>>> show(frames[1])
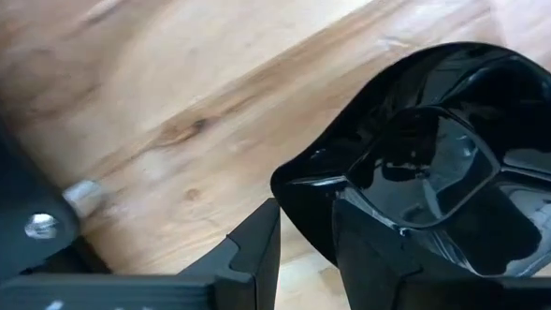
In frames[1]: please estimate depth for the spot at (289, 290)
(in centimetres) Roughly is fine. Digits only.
14

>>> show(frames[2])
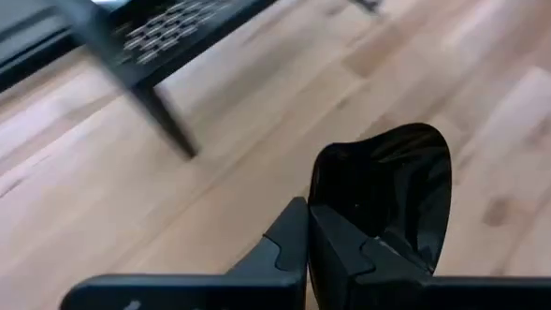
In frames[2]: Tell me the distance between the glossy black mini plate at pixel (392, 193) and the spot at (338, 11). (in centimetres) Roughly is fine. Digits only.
35

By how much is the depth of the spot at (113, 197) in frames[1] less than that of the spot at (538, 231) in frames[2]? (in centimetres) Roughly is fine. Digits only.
16

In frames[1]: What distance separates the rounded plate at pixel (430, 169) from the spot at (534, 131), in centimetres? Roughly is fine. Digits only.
3

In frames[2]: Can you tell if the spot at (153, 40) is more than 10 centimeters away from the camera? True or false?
True

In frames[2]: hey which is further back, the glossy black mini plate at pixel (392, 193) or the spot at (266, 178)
spot at (266, 178)

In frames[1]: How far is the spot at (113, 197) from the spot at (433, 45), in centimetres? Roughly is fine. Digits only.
14

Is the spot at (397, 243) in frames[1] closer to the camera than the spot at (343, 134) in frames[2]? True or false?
True

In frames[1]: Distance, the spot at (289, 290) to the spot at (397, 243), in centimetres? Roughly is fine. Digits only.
8

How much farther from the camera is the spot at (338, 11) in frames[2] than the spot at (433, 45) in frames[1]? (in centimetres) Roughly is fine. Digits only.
30

